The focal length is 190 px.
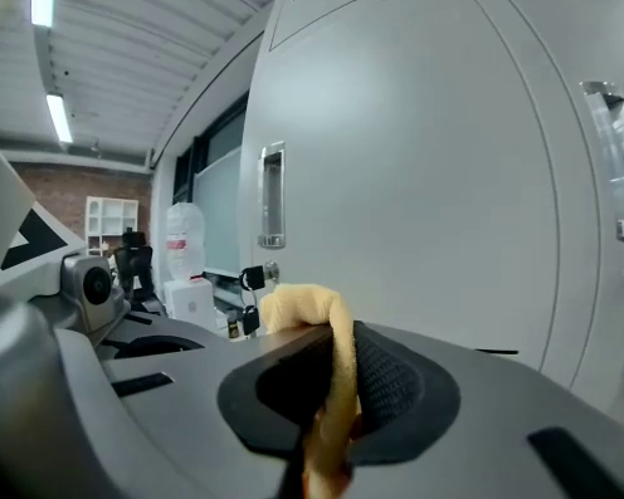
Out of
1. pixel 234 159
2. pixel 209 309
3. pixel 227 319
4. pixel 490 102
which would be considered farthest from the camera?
pixel 234 159

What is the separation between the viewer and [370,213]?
12.5 centimetres

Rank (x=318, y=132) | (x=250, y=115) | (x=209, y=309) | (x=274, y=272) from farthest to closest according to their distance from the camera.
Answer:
(x=209, y=309), (x=250, y=115), (x=274, y=272), (x=318, y=132)

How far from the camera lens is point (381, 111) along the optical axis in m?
0.11

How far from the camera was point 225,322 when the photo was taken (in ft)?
5.30

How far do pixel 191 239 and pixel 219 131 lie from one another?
1.85m

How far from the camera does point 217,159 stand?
2.23 metres

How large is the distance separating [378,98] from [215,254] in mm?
2366

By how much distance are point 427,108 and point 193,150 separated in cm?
331.0

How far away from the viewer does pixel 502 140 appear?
0.07 metres

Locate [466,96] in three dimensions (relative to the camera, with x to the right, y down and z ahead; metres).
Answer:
(0.095, -0.096, 0.072)

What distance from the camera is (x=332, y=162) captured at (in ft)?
0.46

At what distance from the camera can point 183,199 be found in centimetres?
289.9

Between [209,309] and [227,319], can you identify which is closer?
[209,309]

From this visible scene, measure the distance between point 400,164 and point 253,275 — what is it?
6.14 inches

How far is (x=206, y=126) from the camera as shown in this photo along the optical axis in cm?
219.1

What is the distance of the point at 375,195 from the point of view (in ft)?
0.40

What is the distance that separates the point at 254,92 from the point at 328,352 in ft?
1.00

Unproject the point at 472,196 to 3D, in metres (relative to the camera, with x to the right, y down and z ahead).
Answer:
(0.091, -0.029, 0.082)

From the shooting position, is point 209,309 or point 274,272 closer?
point 274,272

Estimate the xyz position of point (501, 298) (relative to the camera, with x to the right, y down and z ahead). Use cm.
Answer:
(10.5, 3.2, 7.6)

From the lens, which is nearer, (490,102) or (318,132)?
(490,102)

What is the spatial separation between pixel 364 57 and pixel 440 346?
0.21m
